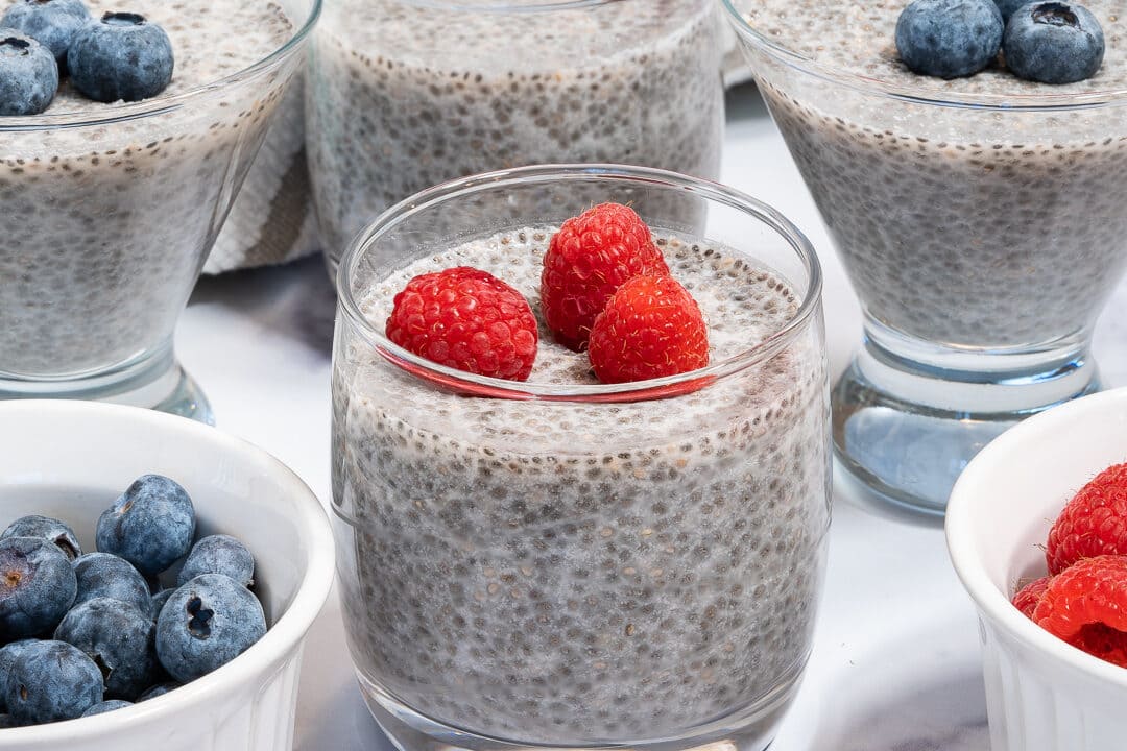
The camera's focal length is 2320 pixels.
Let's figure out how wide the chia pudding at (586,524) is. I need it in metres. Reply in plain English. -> Measured across, the chia pudding at (586,524) comes to 0.072 m.
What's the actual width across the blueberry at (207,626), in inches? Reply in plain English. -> To grasp the blueberry at (207,626), the gripper must open about 0.6 in.
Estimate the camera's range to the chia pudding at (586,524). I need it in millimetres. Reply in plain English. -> The camera is separated from the chia pudding at (586,524) by 326 mm.
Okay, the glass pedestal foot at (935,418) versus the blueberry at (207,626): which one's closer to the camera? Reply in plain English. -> Looking at the glass pedestal foot at (935,418) and the blueberry at (207,626), the camera sits closer to the blueberry.
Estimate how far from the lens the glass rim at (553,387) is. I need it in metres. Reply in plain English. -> The glass rim at (553,387) sits 0.319 m from the camera.
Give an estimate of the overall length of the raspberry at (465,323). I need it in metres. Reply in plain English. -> Lengthwise, the raspberry at (465,323) comes in at around 0.021 m.
